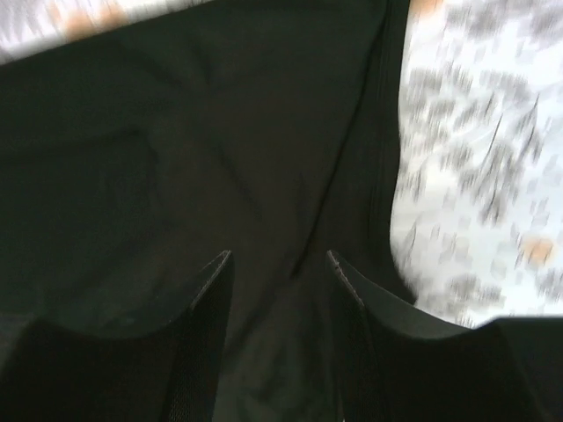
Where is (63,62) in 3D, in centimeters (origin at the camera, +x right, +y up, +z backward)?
(-20.8, 14.5, -32.6)

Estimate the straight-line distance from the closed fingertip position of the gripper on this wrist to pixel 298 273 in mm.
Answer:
109

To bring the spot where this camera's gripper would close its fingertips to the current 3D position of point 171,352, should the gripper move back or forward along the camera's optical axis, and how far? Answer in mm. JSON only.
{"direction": "back", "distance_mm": 82}

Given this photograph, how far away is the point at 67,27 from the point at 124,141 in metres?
0.133

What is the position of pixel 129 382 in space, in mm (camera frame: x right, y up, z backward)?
(-25, -27, -55)

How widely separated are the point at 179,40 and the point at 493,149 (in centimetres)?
24.5

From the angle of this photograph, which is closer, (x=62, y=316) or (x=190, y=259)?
(x=190, y=259)

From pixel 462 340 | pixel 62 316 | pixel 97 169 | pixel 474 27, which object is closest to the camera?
pixel 462 340

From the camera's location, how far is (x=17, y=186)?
14.22 inches

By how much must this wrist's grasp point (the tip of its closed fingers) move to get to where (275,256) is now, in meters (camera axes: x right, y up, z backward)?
(-0.003, -0.012, -0.110)

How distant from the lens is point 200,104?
27.5 cm

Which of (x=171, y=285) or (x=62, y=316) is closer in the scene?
(x=171, y=285)

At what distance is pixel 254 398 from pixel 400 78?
10.28 inches

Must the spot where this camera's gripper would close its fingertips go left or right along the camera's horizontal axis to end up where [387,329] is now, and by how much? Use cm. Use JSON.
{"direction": "right", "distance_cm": 2.3}

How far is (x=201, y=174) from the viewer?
27.8cm

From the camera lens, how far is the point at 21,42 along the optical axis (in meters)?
0.350

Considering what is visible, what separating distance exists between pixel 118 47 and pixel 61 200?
157mm

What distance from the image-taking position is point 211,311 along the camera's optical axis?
4.03 inches

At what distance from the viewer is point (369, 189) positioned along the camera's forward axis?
9.17 inches

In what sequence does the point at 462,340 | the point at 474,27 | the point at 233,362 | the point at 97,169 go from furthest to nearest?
the point at 97,169 > the point at 233,362 > the point at 474,27 > the point at 462,340

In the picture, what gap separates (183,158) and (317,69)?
4.98 inches

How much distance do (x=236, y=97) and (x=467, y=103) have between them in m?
0.160

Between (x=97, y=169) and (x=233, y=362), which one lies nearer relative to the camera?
(x=233, y=362)

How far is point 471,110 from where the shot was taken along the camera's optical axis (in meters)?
0.210

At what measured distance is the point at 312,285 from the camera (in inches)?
9.90

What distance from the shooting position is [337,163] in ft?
0.784

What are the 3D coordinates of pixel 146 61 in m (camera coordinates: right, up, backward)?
(-0.115, 0.131, -0.291)
